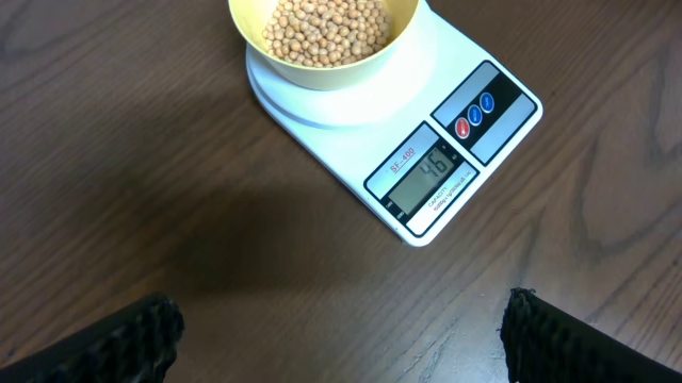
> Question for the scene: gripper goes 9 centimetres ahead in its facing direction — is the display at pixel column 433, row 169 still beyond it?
yes
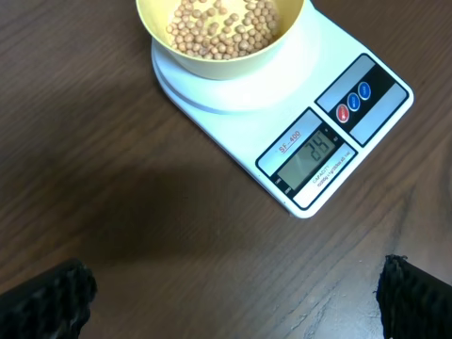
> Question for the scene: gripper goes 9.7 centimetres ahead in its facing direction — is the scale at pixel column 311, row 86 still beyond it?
yes
